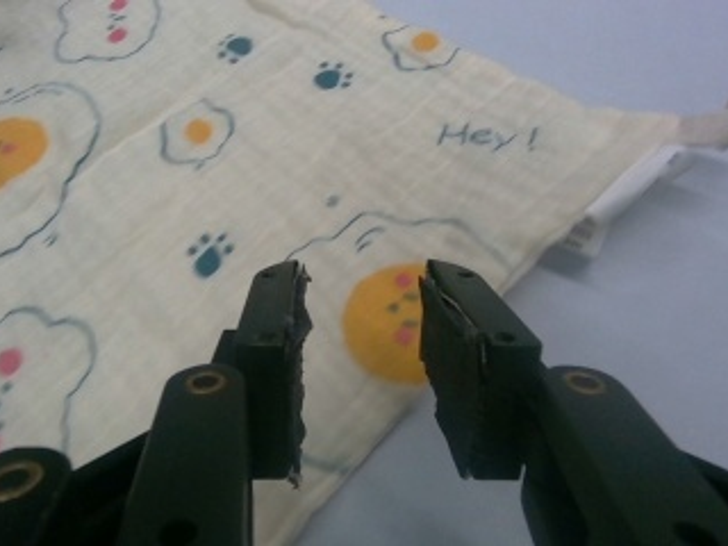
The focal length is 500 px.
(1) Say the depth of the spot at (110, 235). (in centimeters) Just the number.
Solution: 16.1
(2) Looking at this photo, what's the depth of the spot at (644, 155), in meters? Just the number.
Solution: 0.164
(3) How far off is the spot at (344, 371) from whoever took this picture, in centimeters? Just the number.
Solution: 13.6
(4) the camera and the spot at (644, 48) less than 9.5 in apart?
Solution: Yes.
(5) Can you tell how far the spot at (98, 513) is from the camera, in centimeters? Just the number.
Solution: 5.8
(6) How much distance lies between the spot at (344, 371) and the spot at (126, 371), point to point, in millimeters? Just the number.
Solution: 64
